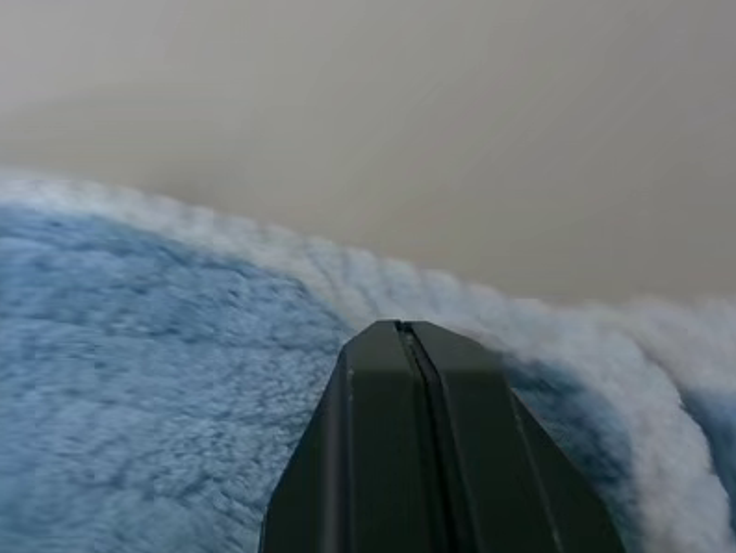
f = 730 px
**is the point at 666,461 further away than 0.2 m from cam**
no

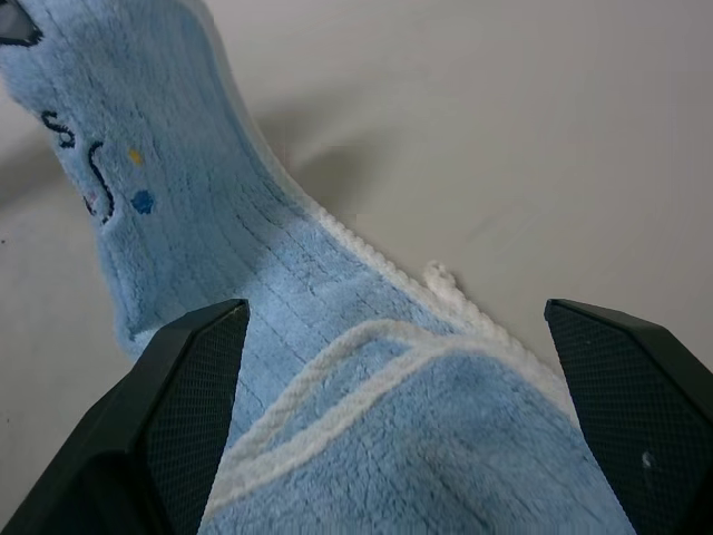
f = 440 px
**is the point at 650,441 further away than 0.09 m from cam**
no

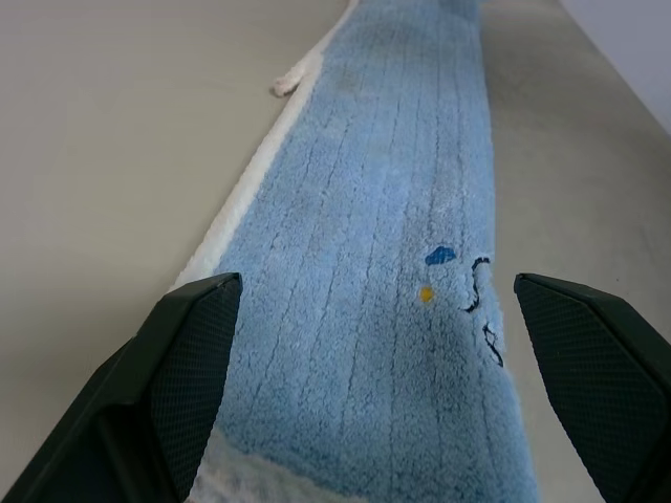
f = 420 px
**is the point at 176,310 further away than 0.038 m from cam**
yes

